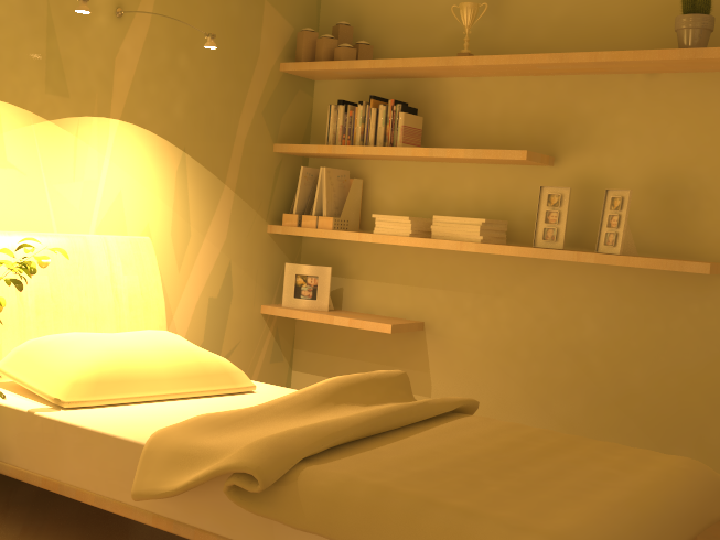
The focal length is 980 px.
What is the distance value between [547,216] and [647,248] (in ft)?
1.39

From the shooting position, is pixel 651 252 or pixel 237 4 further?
pixel 237 4

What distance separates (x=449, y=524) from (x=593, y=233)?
2.36 meters

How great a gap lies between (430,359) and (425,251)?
1.67ft

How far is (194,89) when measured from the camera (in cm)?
427

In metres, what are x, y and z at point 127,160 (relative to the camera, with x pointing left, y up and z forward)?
(0.96, 0.45, 3.98)

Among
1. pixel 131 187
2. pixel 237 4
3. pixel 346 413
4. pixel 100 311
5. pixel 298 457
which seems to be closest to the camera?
pixel 298 457

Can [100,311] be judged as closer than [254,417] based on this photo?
No

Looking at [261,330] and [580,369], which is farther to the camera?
[261,330]

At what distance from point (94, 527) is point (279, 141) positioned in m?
2.30

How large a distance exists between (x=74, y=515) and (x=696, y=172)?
8.87 ft

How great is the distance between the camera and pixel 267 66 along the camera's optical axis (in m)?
4.68

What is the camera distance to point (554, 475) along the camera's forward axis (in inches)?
100.0

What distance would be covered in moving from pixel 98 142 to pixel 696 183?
240 centimetres

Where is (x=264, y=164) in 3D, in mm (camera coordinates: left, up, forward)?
(468, 514, 4734)

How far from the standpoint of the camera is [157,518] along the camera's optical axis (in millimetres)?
2611

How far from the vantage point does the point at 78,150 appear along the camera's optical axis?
3.76 metres

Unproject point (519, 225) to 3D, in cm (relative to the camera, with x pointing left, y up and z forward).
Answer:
(-71, 20, 441)

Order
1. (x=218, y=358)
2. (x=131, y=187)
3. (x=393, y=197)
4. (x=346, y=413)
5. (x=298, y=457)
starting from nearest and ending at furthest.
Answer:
(x=298, y=457), (x=346, y=413), (x=218, y=358), (x=131, y=187), (x=393, y=197)

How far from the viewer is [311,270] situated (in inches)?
188

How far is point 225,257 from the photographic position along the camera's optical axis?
4.56 m

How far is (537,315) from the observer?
172 inches

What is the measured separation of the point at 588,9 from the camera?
13.9 ft
